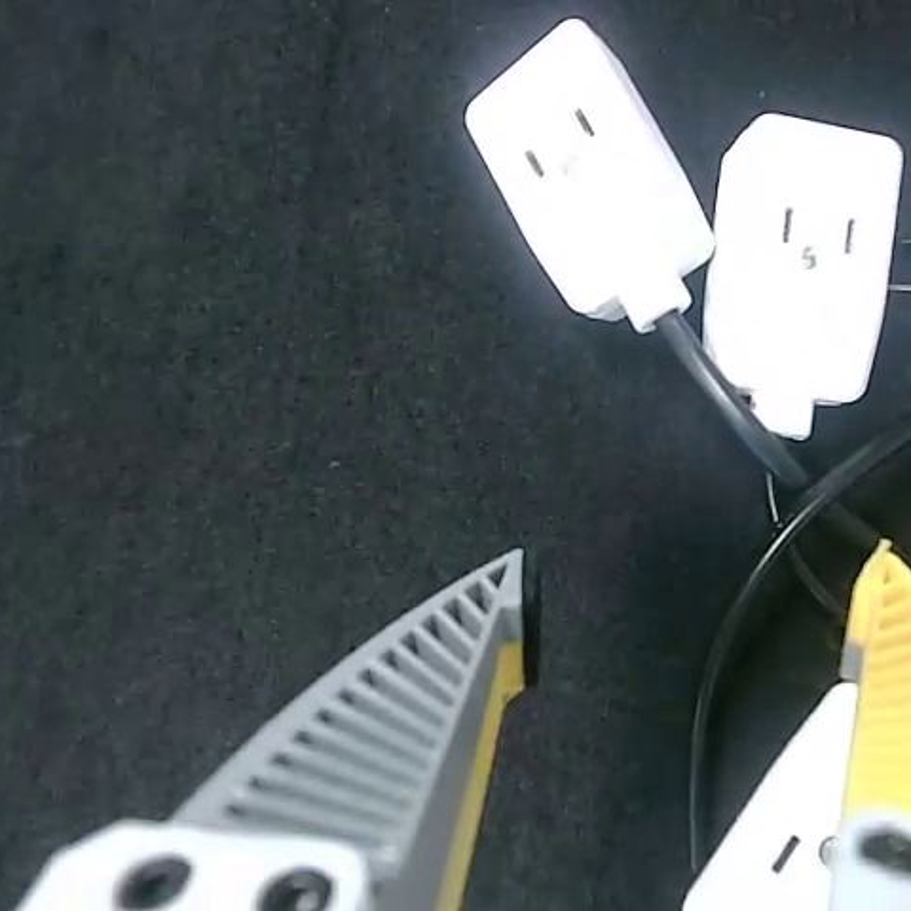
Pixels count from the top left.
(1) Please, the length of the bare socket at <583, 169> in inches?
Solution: 2 inches
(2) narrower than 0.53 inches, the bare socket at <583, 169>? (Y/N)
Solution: N
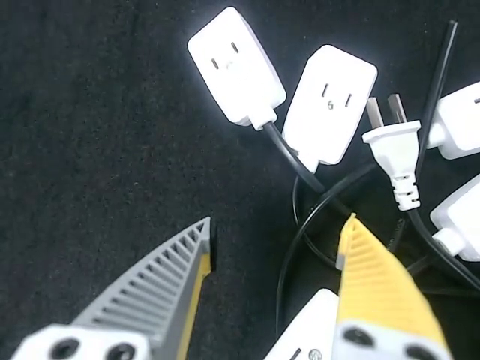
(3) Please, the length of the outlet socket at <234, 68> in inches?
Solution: 2 inches
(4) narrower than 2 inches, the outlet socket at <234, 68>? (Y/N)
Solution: Y
